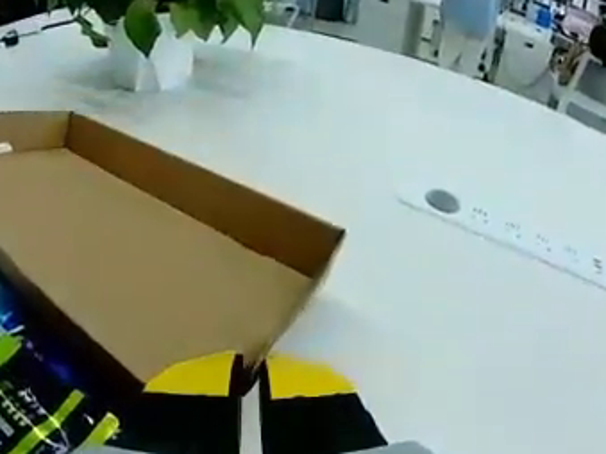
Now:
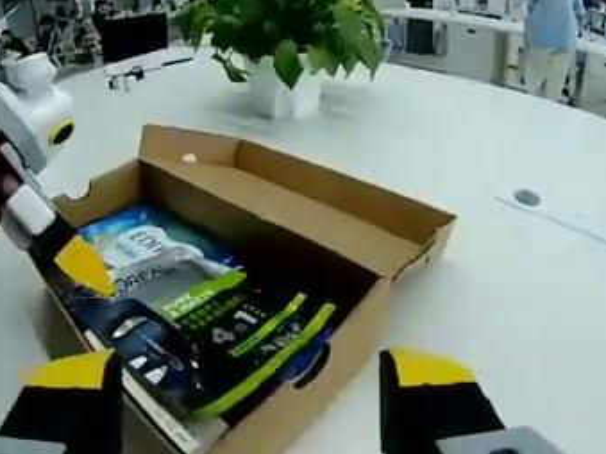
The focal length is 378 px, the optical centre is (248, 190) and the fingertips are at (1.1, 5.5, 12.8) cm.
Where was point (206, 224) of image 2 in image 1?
out of view
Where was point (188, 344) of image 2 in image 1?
out of view
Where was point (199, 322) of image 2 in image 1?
out of view
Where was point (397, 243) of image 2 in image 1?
[266, 269]
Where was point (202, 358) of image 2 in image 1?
out of view
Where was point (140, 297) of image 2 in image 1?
out of view
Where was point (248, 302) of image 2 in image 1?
[11, 395]
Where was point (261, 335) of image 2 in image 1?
out of view
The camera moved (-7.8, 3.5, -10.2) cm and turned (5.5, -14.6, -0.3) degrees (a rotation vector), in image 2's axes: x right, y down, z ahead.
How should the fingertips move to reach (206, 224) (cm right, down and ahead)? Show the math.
In image 1: out of view, so can't triangulate
Depth by eye ≈ 34.0 cm
Right of the camera = (x − centre x) × depth / focal length = (206 − 248) × 34.0 / 378 = -3.8 cm
Down from the camera = (y − centre y) × depth / focal length = (224 − 190) × 34.0 / 378 = 3.1 cm
Offset = (right, down, depth) − fingertips = (-3.8, 3.1, 34.0) − (1.1, 5.5, 12.8) = (-4.9, -2.4, 21.2) cm
Between the fingers? no
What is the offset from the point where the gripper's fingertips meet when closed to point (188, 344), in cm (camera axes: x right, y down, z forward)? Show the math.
In image 1: out of view, so can't triangulate
Depth by eye ≈ 21.0 cm
Right of the camera ≈ -3.6 cm
Down from the camera ≈ 9.2 cm
Offset = (right, down, depth) − fingertips = (-3.6, 9.2, 21.0) − (1.1, 5.5, 12.8) = (-4.7, 3.7, 8.2) cm
Between the fingers? no
